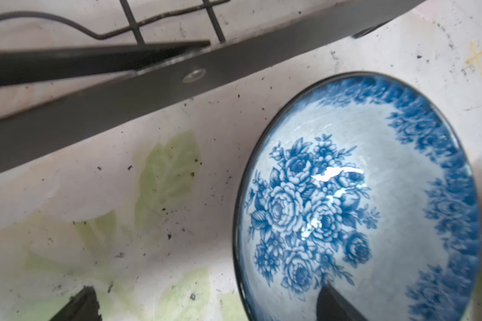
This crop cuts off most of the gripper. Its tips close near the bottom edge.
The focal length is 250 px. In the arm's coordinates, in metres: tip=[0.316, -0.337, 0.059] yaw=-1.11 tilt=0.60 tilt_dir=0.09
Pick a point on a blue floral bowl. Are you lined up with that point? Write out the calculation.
Blue floral bowl: at (357, 208)
Going straight down, the gripper lands at: (186, 265)
Error right in the picture: about 0.099 m
Error up in the picture: about 0.028 m
Picture right, in the arm's axes = (cos(yaw), sin(yaw)) = (cos(-1.11), sin(-1.11)) = (0.445, -0.896)
Picture up, in the arm's axes = (-sin(yaw), cos(yaw)) = (0.896, 0.445)
Move = error right * picture right + error up * picture up = 0.099 * (0.445, -0.896) + 0.028 * (0.896, 0.445) = (0.069, -0.076) m
Target = tip + move = (0.316, -0.337) + (0.069, -0.076) = (0.385, -0.413) m
Length of the move = sqrt(0.069^2 + (-0.076)^2) = 0.103 m
Lined up (within 0.02 m)? 0.103 >= 0.02, so no
